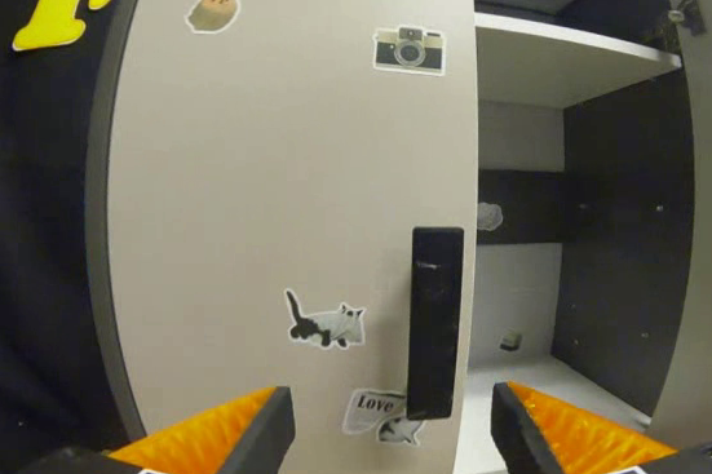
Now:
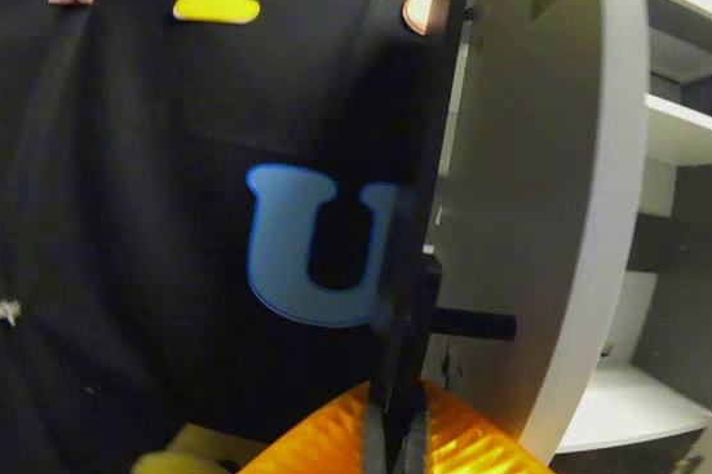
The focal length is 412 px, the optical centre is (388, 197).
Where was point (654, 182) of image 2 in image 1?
[532, 128]
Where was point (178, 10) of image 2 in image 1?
[17, 43]
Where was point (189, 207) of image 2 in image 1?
[42, 235]
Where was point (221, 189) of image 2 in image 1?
[67, 213]
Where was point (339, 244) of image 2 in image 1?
hidden
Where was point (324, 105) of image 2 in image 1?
hidden
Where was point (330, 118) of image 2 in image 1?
hidden
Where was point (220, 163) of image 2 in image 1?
[62, 188]
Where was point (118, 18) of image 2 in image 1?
out of view
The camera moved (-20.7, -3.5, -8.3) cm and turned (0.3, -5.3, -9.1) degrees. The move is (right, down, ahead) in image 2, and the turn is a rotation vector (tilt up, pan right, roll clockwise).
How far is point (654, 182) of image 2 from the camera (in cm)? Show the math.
Same point in image 1: (532, 128)
Lens distortion: too large to triangulate
Estimated depth ≈ 65.5 cm
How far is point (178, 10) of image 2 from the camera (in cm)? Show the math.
Same point in image 1: (17, 43)
Lens distortion: too large to triangulate
Estimated depth ≈ 66.7 cm
